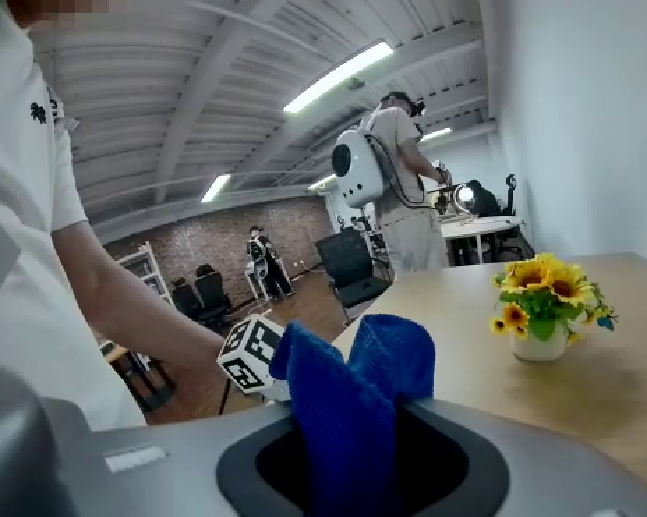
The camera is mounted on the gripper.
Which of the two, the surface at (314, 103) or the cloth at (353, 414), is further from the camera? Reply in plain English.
Of the two, the surface at (314, 103) and the cloth at (353, 414), the farther is the surface at (314, 103).

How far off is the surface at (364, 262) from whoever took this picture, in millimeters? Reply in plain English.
The surface at (364, 262) has a depth from the camera of 2080 millimeters.

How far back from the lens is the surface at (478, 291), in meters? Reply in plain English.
In this image, the depth of the surface at (478, 291) is roughly 0.522 meters.

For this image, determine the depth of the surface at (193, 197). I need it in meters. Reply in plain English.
The surface at (193, 197) is at a depth of 4.455 meters.

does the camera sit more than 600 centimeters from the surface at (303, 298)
no

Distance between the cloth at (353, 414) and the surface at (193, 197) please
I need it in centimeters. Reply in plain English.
A string stretched from the cloth at (353, 414) to the surface at (193, 197) would measure 543.8 centimeters.

